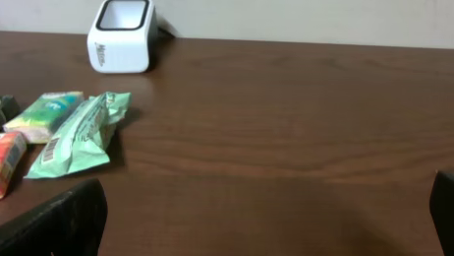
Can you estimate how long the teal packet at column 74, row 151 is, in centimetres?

10.5 cm

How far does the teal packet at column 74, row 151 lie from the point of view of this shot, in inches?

11.7 in

